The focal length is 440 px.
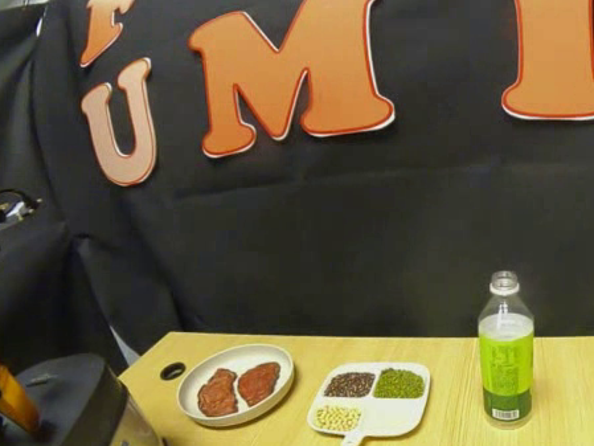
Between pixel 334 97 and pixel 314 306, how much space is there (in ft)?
1.38

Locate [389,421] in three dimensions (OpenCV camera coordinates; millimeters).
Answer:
(99, 269, 451)

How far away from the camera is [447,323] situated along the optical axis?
2.173ft

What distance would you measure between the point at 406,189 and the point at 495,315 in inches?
11.73

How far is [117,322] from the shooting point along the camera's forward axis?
1.13 m

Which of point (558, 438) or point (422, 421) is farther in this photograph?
point (422, 421)

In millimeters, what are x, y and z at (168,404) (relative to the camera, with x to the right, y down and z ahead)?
(-249, 322, 658)

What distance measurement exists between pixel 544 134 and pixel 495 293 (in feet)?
0.96

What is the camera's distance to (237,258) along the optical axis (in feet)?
2.71

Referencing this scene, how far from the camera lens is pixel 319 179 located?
27.22 inches

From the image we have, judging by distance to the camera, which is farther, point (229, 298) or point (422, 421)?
point (229, 298)

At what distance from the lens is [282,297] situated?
0.81m

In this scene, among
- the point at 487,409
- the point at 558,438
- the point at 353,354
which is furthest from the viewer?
the point at 353,354

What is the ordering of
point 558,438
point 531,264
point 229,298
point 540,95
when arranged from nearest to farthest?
point 558,438 < point 540,95 < point 531,264 < point 229,298

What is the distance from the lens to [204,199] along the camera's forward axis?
0.81m

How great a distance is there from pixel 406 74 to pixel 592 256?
1.357ft

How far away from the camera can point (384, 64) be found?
58.5cm

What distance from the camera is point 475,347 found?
57.8cm

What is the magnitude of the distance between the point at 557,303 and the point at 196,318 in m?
0.76

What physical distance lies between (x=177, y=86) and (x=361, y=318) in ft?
2.00

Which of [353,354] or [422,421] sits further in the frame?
[353,354]

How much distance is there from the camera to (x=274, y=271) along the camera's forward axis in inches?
31.39

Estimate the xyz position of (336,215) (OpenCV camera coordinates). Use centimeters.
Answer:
(6.4, -1.4, 69.8)
